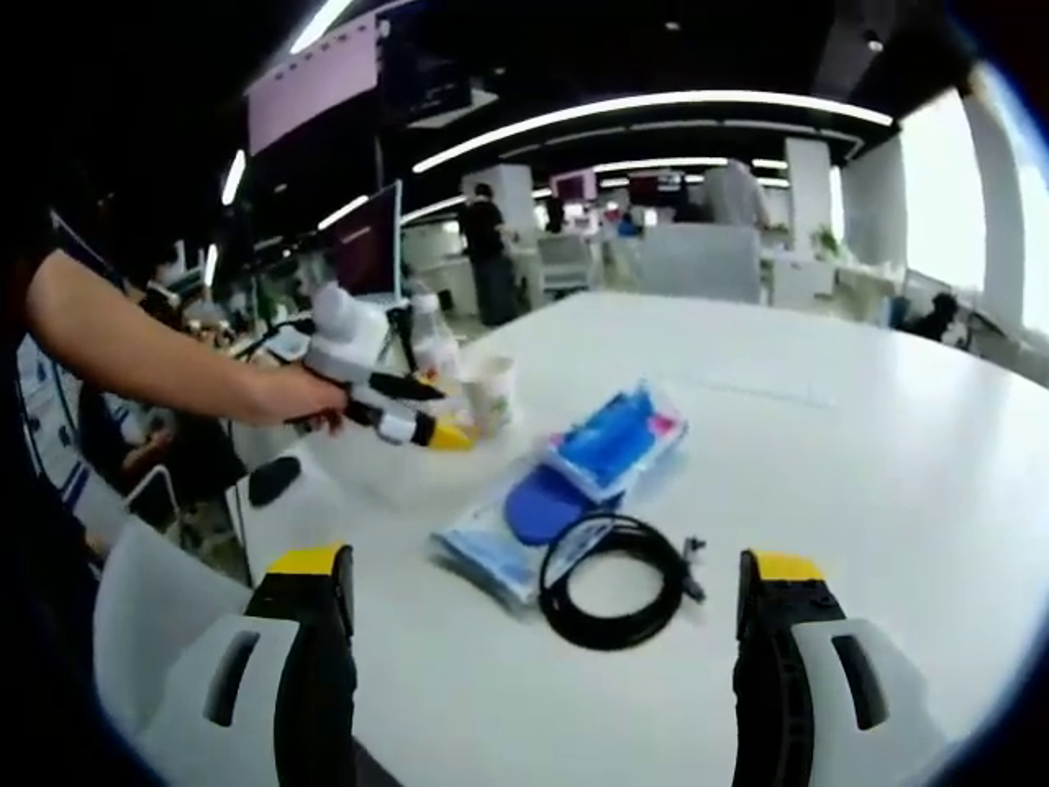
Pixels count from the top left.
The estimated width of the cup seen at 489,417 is 0.06 m.
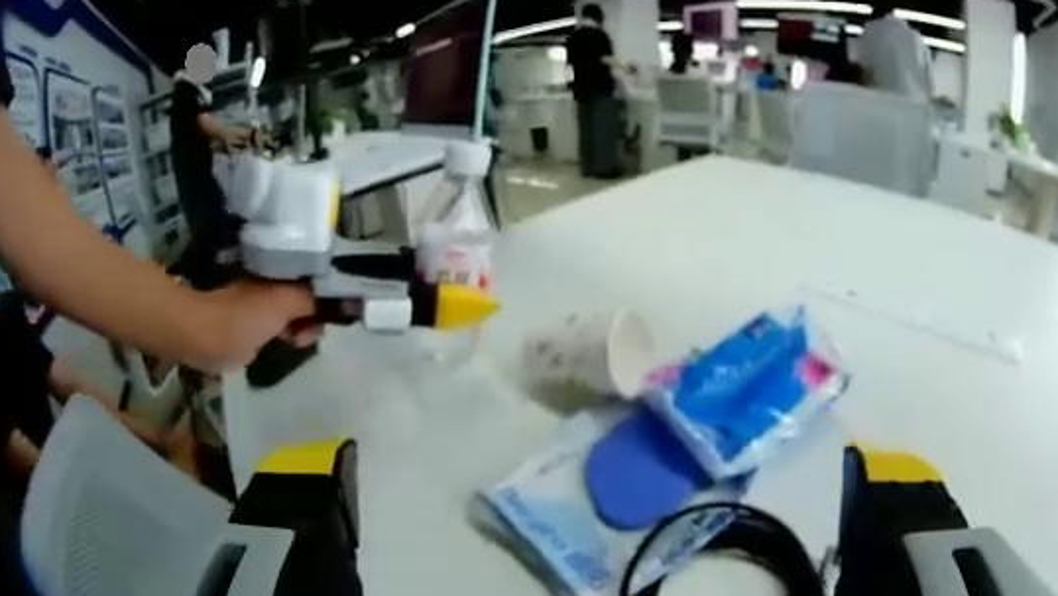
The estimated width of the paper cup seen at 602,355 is 0.05 m.
